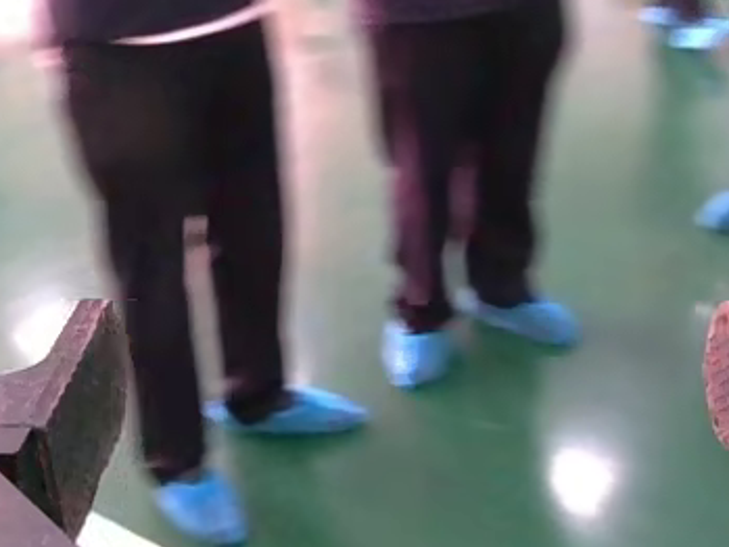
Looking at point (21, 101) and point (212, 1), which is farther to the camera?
point (21, 101)

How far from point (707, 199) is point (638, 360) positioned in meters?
0.773

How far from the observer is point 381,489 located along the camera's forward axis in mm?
1704

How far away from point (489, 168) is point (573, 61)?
1957 mm

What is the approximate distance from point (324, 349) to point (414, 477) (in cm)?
47.2

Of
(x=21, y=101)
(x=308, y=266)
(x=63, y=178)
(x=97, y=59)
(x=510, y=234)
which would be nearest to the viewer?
(x=97, y=59)

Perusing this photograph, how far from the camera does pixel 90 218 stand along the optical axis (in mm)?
2819

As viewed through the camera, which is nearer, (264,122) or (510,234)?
(264,122)

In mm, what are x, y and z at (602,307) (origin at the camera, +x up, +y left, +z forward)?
(-80, -553, 2132)

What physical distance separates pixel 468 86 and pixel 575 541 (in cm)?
81.3

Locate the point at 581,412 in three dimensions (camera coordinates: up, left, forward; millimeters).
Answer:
(-278, -433, 1829)

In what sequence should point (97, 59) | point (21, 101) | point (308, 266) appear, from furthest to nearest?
point (21, 101) → point (308, 266) → point (97, 59)

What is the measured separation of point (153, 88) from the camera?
1.273 meters

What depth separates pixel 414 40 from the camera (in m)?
1.561

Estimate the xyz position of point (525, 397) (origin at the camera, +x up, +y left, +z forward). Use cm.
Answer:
(-25.7, -33.0, 188.8)

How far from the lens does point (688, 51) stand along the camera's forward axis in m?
3.526

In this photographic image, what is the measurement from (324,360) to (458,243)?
0.402 meters

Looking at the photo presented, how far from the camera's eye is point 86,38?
1228 mm

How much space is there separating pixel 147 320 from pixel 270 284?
278 mm

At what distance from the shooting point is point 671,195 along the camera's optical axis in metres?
2.558

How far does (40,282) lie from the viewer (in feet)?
8.226

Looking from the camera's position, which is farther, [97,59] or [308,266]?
[308,266]

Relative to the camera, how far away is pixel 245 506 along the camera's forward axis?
170.4 cm
